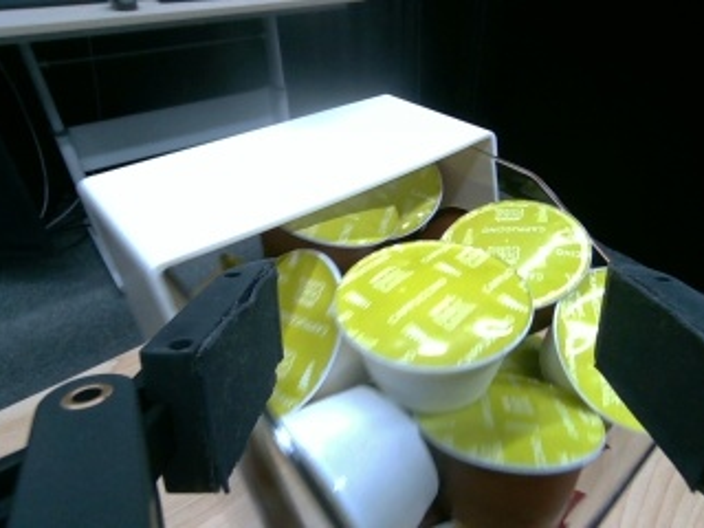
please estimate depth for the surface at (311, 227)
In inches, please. 6.0 inches.
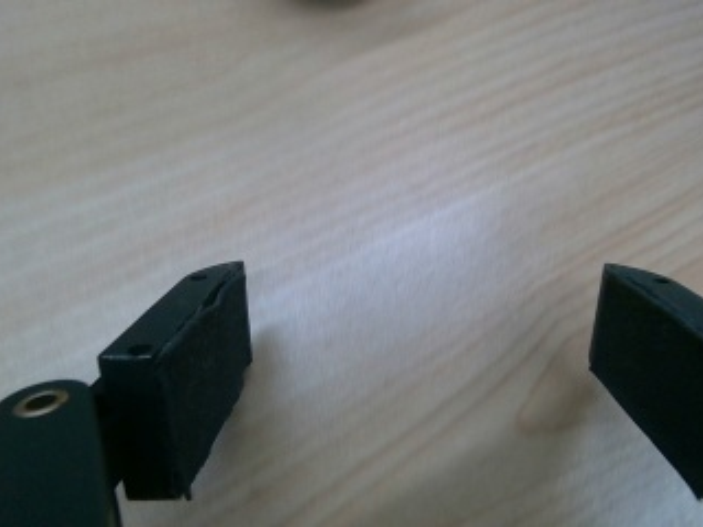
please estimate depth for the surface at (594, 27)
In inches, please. 6.3 inches.
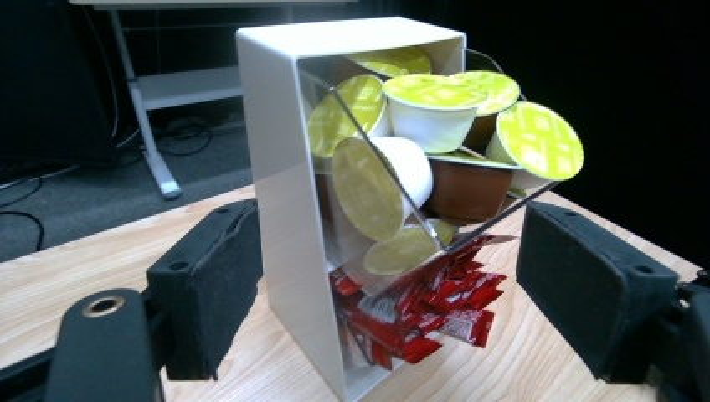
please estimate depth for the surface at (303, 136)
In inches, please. 7.5 inches.
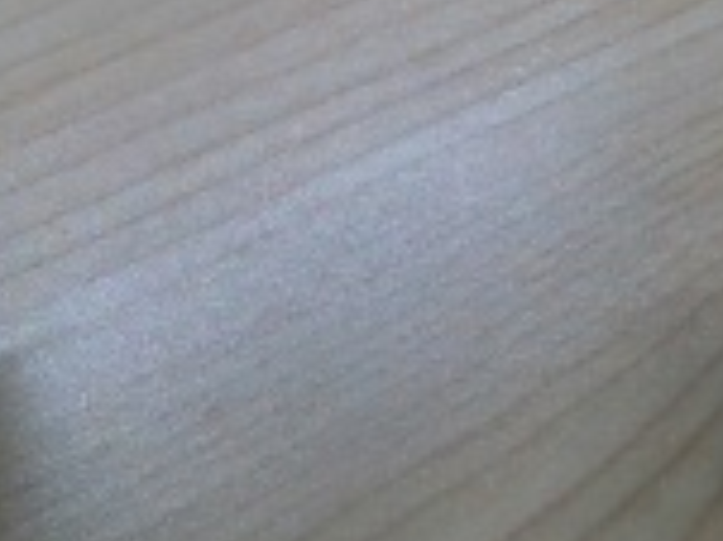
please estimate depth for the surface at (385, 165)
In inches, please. 4.5 inches.
